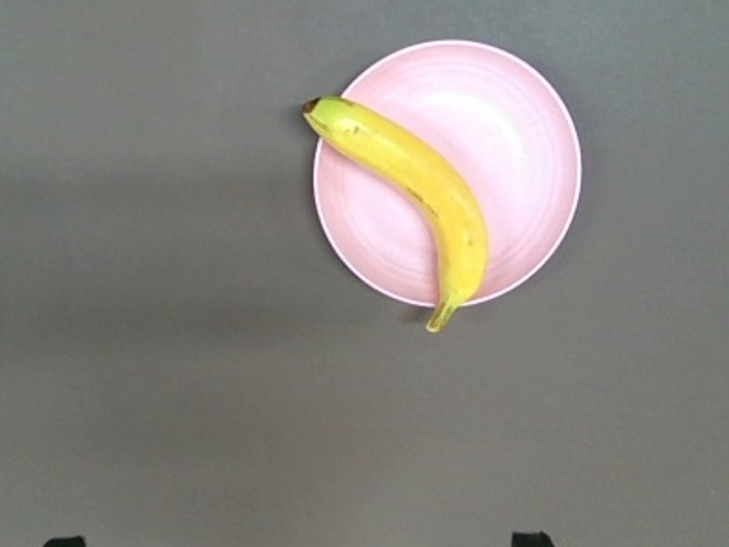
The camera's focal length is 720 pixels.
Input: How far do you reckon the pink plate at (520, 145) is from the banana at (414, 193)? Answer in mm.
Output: Somewhere around 93 mm.
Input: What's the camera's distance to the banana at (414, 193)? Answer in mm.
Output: 519 mm.
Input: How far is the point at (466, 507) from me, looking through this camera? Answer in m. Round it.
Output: The point at (466, 507) sits about 0.63 m away.
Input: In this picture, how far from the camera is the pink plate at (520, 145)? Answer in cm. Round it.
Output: Somewhere near 54 cm.
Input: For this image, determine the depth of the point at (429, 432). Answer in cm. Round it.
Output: 61 cm or so.
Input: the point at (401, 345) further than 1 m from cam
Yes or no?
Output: no
